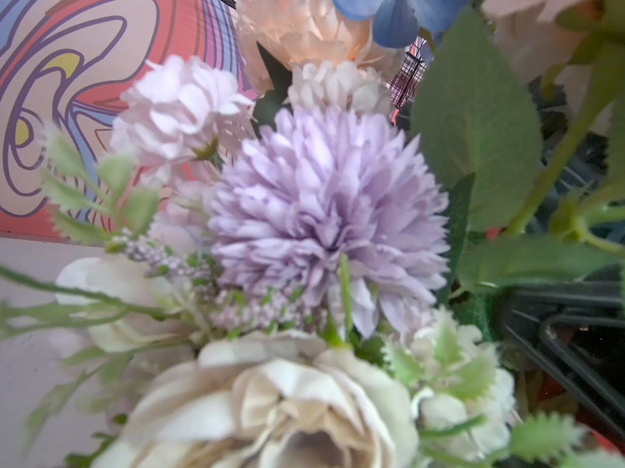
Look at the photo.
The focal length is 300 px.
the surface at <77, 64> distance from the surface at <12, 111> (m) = 0.10
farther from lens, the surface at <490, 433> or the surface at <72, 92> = surface at <72, 92>
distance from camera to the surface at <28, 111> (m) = 0.45
